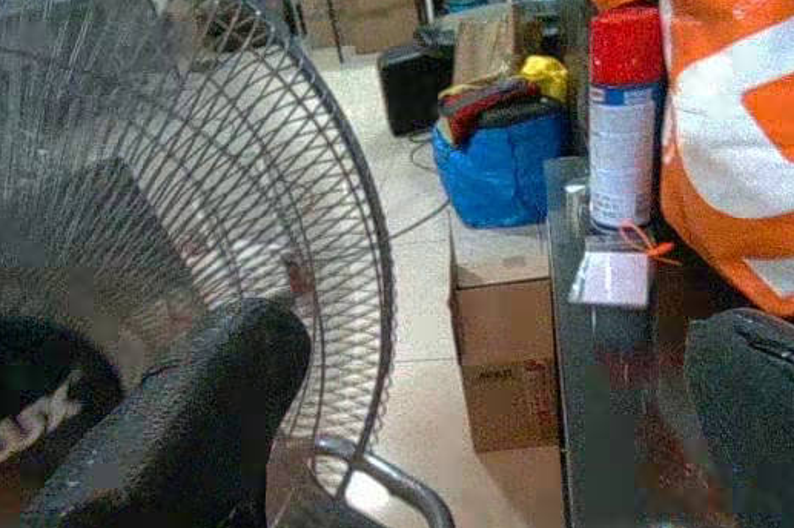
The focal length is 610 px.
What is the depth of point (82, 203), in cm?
28.0
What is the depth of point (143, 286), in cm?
31.2
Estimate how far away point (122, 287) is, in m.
0.306
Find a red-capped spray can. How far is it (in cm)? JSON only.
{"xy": [627, 42], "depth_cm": 47.0}
